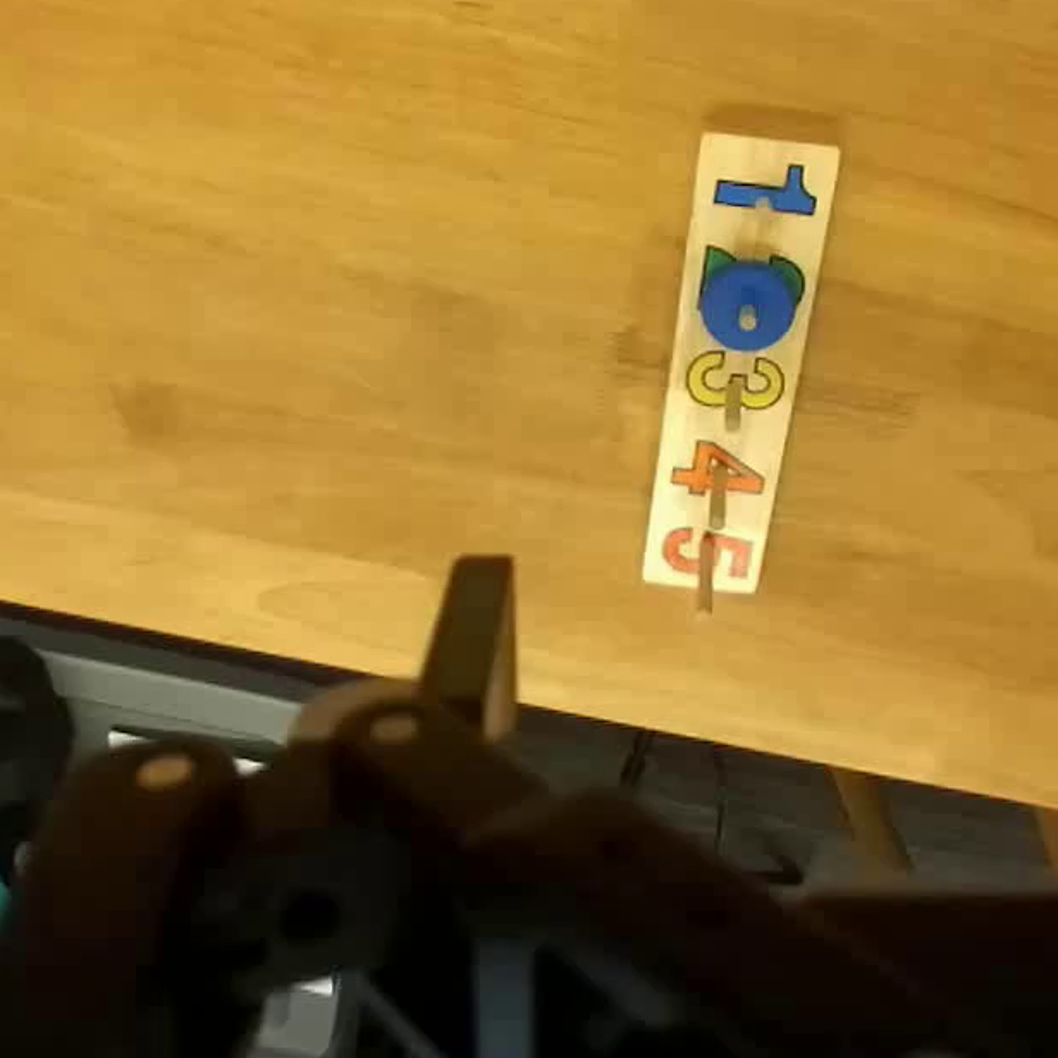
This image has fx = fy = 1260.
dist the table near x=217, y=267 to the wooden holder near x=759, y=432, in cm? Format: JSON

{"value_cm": 24.2}

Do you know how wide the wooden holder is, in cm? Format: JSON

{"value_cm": 5.4}

